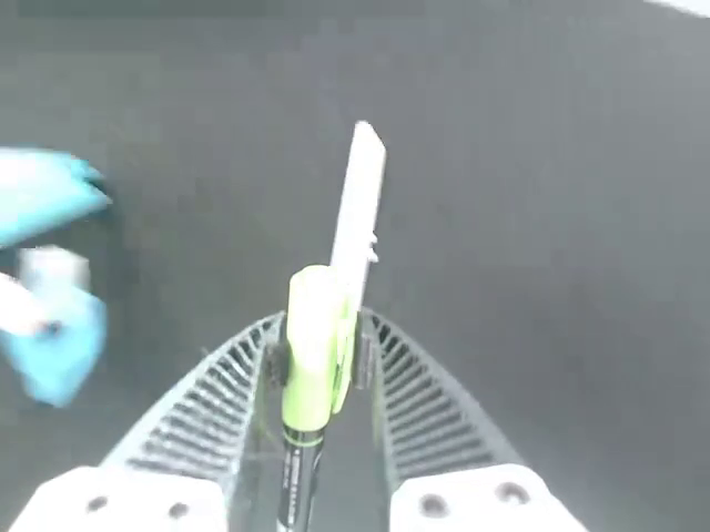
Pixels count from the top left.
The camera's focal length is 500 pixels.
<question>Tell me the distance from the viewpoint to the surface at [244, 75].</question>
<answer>I'd say 33.4 centimeters.</answer>
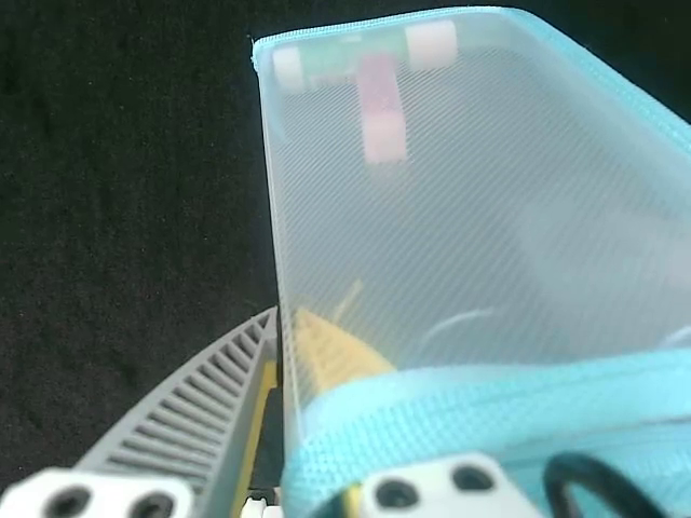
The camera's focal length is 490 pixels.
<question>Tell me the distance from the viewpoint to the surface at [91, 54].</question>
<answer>I'd say 21.7 centimeters.</answer>
